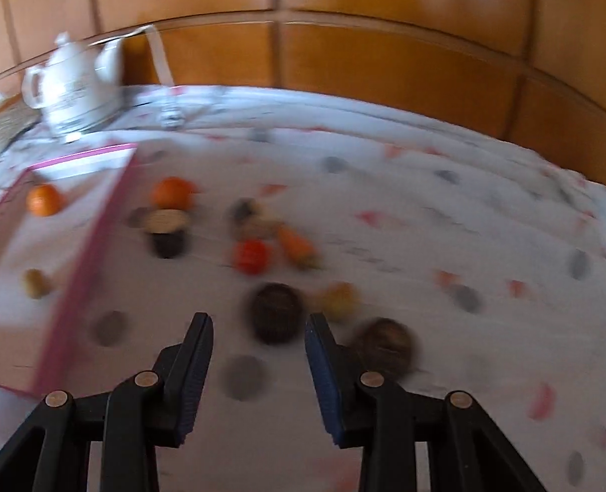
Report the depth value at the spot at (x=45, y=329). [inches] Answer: Roughly 6.5 in.
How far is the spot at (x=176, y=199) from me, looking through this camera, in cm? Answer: Roughly 24.9 cm.
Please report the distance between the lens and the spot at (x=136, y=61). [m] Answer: Around 0.441 m.
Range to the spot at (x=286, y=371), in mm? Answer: 179 mm, roughly.
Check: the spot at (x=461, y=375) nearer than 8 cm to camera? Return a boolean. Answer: false
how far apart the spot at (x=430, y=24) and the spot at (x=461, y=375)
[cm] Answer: Just about 42.2 cm.
